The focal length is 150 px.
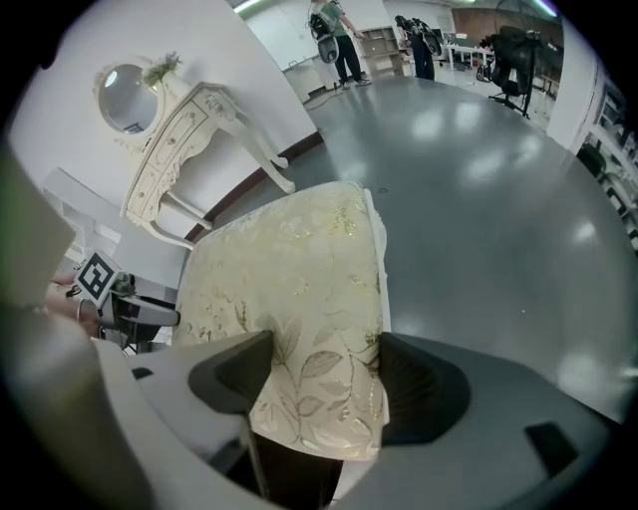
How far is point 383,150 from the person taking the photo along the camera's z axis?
2.343 ft

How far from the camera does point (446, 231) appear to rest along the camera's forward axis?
42.6 centimetres

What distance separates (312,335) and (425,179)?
750mm

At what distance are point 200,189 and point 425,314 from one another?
5.484 ft

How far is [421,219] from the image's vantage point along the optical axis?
0.48 m

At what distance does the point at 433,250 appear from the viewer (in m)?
0.43

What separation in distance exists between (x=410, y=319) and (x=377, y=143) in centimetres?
95.9

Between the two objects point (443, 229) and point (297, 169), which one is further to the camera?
point (297, 169)

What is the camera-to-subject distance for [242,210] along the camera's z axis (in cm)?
110.6

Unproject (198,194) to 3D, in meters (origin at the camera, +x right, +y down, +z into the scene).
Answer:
(-1.077, -0.560, 1.064)

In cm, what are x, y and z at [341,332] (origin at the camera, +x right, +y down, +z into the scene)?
(1.2, 4.4, 8.4)

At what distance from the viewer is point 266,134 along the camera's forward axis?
86.3cm

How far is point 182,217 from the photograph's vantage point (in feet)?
3.92

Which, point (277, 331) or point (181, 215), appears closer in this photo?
point (277, 331)

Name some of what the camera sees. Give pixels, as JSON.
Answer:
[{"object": "white dressing table", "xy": [189, 130]}]

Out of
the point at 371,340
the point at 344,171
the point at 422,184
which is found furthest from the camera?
the point at 344,171

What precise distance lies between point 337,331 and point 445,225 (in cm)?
57.4

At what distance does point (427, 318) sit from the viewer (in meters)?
0.36
